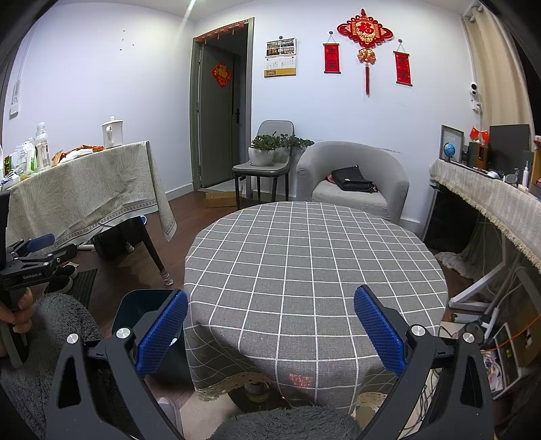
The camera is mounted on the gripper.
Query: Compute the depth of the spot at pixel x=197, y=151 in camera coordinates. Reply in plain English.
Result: From the viewpoint of this photo, the spot at pixel x=197, y=151 is 240.1 centimetres away.
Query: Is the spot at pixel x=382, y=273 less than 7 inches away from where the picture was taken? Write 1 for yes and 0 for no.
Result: 0
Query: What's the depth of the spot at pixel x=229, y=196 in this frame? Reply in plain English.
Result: The distance from the camera to the spot at pixel x=229, y=196 is 201.9 centimetres.
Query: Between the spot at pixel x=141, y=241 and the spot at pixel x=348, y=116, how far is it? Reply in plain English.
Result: Straight-line distance, the spot at pixel x=348, y=116 to the spot at pixel x=141, y=241: 195.5 centimetres.
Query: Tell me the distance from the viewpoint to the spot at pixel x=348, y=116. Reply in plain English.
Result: The spot at pixel x=348, y=116 sits 148.3 centimetres from the camera.
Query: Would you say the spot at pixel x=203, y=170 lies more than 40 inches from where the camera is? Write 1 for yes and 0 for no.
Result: 1
